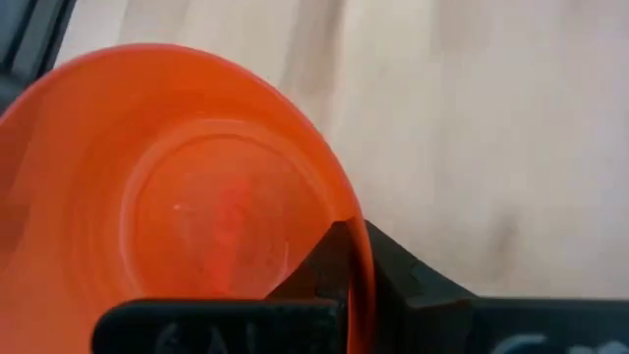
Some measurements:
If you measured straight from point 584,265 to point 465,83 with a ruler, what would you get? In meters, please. Roughly 0.080m in a straight line.
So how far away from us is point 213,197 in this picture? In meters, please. It's about 0.128m away.
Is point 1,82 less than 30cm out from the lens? Yep
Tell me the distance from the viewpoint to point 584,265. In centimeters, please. Point 584,265 sits about 10.7cm away.
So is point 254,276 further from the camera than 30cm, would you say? Nope
